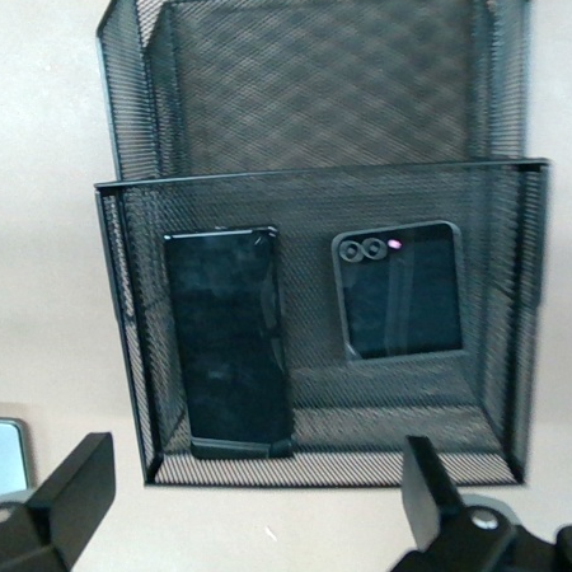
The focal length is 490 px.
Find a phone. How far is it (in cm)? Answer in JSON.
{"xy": [223, 272], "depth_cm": 29.5}
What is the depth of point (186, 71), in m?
0.400
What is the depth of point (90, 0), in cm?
39.8
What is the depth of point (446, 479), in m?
0.122
